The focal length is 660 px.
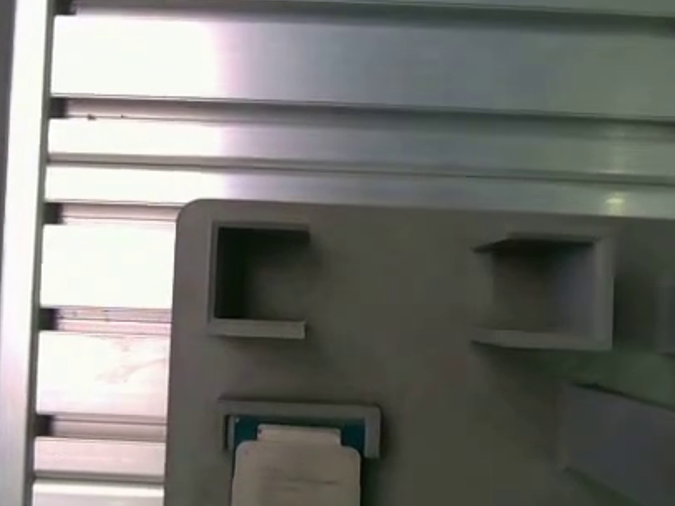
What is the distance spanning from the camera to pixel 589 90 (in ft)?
0.85

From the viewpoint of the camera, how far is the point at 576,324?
21.7cm

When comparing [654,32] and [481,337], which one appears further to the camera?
[654,32]

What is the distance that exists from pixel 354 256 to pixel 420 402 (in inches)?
2.27

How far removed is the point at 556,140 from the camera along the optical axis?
0.26 m

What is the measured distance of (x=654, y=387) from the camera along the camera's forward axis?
0.810ft

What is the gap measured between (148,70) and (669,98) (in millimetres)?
197

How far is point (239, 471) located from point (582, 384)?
0.12 meters

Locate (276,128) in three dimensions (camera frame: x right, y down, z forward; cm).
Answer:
(-2.3, -4.7, 25.0)

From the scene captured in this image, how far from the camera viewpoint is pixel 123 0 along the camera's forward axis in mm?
249

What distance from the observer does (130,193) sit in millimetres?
244

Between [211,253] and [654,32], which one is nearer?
[211,253]

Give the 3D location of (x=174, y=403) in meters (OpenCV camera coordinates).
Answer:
(-0.058, 0.054, 0.230)

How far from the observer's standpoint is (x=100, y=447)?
0.24m

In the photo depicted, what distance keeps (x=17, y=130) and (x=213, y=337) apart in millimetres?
108

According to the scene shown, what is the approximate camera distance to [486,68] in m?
0.26

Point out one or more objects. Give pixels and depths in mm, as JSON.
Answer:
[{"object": "grey plastic fixture", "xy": [448, 427], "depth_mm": 239}]

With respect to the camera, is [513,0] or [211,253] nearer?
[211,253]
